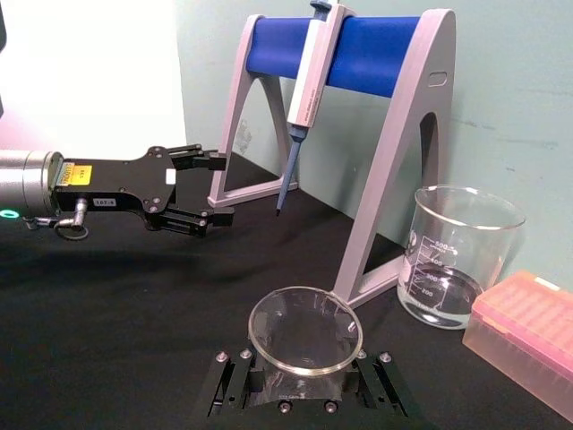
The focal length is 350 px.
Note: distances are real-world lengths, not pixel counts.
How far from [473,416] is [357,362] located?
0.631 ft

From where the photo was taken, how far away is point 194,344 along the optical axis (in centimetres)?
31.1

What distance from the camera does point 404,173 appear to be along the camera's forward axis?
1.477 ft

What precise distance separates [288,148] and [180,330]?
1.206ft

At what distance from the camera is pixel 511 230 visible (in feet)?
0.948

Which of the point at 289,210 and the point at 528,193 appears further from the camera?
the point at 289,210

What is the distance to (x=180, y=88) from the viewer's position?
1.010m

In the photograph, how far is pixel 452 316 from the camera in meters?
0.332

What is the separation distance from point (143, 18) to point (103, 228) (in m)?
0.671

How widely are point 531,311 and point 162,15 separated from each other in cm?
100.8

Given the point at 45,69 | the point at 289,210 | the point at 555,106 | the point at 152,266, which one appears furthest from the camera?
the point at 45,69

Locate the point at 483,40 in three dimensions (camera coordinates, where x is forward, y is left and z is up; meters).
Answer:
(0.337, -0.192, 0.169)

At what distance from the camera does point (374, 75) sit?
1.069 ft

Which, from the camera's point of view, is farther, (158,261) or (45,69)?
(45,69)

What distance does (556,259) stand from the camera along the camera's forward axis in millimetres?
331

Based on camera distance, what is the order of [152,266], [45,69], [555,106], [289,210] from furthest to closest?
[45,69] > [289,210] > [152,266] > [555,106]

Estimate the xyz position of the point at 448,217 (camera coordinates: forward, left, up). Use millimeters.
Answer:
(365, -170, -2)

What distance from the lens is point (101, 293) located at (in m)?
0.366

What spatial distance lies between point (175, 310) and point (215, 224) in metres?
0.102

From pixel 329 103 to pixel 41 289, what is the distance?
0.440 meters

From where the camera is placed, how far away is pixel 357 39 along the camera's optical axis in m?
0.339

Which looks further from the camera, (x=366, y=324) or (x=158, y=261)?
(x=158, y=261)

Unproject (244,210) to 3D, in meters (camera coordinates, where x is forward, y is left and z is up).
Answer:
(0.553, 0.061, 0.007)
